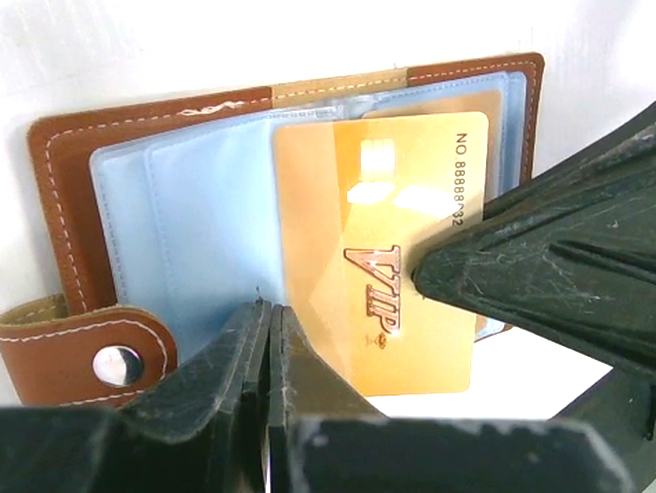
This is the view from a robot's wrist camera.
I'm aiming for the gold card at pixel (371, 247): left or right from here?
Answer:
right
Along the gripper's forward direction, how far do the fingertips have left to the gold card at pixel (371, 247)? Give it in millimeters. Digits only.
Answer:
13
